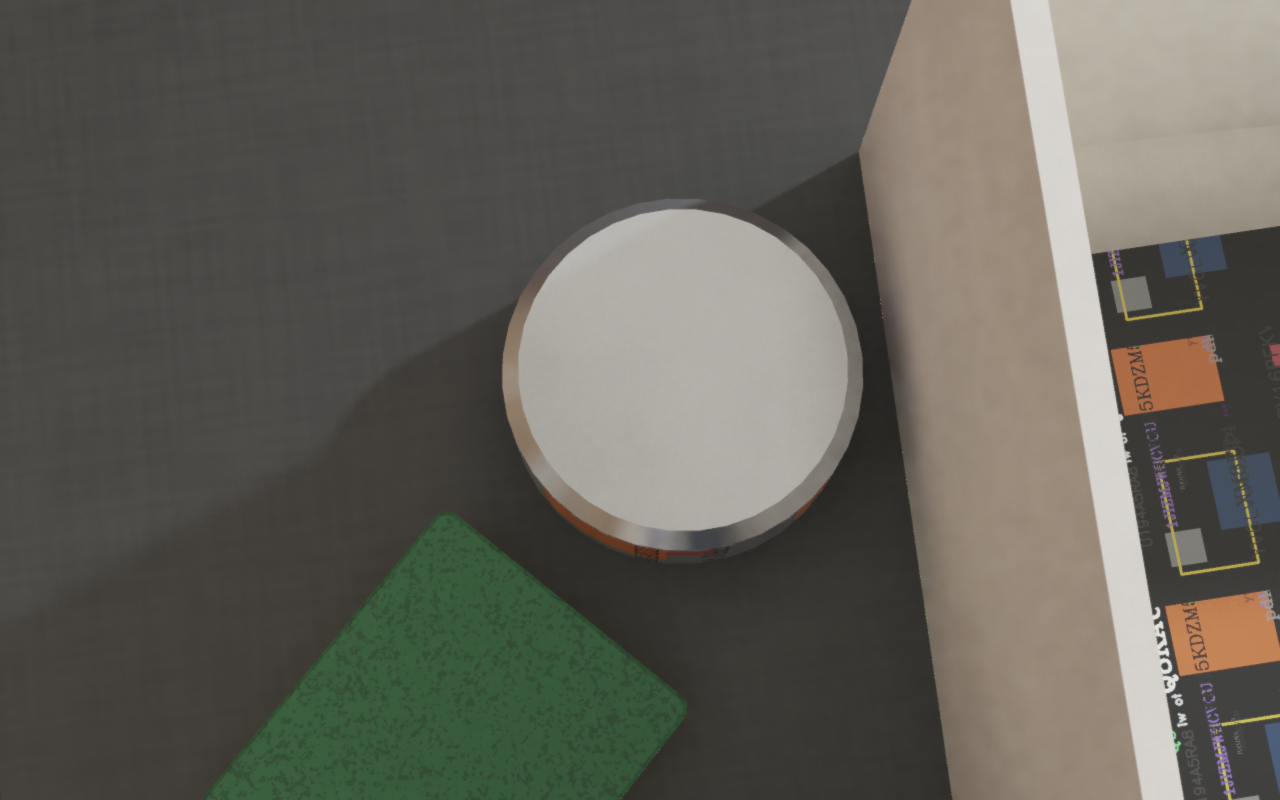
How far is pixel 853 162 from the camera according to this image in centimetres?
46.9

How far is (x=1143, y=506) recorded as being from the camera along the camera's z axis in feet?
1.415

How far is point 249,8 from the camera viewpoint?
47.8 cm

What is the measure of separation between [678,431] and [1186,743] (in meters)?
0.138

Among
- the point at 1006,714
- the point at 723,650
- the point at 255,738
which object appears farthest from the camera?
the point at 723,650

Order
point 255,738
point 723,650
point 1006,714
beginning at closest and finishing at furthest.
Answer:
point 1006,714 < point 255,738 < point 723,650

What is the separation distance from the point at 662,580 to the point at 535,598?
0.138ft

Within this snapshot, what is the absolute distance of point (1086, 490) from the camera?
283mm

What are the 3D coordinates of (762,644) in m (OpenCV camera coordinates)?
(0.030, 0.060, 0.444)

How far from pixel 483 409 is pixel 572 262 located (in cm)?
5.1

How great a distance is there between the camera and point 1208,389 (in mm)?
437

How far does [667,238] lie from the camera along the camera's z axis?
1.405ft

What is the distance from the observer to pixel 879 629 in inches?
17.50

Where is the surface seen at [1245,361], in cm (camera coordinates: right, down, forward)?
(14.7, -0.9, 43.8)

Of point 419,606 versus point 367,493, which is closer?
point 419,606

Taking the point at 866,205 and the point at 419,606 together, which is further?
the point at 866,205

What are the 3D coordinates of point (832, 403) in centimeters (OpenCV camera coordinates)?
(4.5, 0.1, 42.0)

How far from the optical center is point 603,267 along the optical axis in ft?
1.400

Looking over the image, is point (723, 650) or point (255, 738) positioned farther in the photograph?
point (723, 650)

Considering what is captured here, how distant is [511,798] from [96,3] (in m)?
0.236

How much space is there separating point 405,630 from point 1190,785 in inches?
7.27

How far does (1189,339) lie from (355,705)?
217 mm

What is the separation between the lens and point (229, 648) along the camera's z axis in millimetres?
444
